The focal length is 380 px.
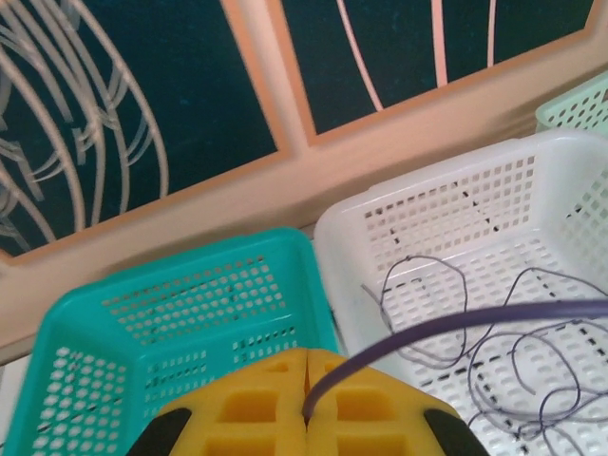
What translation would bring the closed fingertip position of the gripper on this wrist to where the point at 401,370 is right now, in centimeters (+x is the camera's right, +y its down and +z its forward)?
(8.8, 9.2, 24.3)

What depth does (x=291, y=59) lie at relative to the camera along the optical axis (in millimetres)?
329

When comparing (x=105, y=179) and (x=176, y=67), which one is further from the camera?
(x=105, y=179)

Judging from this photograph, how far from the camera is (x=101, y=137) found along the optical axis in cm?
33.1

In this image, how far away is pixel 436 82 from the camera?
390 mm

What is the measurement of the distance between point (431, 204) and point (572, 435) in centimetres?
20.9

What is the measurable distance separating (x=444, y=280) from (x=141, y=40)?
1.129 feet

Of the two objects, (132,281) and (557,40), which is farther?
(557,40)

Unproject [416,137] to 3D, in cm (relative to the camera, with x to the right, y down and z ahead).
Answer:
(13.3, -10.8, 43.7)

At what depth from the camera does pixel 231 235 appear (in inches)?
18.25

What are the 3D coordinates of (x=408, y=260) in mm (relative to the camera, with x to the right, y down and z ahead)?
(109, 31, 385)

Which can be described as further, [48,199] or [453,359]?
[48,199]

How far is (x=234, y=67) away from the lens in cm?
32.0

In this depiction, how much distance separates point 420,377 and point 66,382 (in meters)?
0.315

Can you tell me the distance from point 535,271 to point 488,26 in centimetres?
24.2

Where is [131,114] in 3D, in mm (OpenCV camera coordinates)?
(-148, -100, 324)

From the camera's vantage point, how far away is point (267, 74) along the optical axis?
13.10 inches

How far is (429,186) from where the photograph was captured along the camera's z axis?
0.334 meters

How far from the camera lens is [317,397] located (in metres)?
0.066

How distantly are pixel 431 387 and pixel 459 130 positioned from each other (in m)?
0.295

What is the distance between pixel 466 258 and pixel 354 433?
1.196 ft

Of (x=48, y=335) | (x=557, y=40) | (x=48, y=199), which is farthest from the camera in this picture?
(x=557, y=40)

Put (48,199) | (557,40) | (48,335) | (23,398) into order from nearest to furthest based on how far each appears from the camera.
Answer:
(23,398) < (48,335) < (48,199) < (557,40)

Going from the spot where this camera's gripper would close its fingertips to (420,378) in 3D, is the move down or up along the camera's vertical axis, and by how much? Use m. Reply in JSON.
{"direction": "down", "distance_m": 0.098}

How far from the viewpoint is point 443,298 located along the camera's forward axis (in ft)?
1.211

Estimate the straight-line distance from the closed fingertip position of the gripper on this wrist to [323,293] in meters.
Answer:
0.201

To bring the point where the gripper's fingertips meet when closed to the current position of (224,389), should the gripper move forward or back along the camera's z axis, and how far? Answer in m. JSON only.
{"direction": "back", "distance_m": 0.022}
